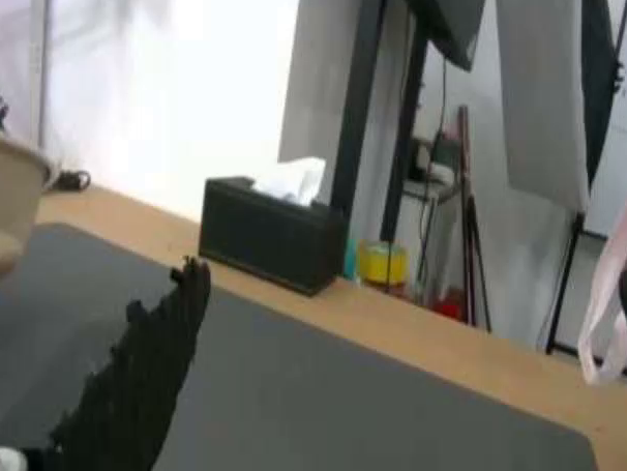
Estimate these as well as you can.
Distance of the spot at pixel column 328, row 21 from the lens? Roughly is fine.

101 cm

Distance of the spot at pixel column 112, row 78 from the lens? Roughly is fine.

106 cm

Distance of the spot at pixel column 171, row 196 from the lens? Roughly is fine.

103 cm

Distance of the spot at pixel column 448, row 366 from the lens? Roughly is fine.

65 cm

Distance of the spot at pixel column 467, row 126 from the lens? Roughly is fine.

285 cm

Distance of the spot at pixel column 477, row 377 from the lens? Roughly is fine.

64 cm

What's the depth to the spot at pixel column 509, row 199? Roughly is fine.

301 cm

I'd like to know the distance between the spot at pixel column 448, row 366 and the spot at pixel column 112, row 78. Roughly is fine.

79 cm

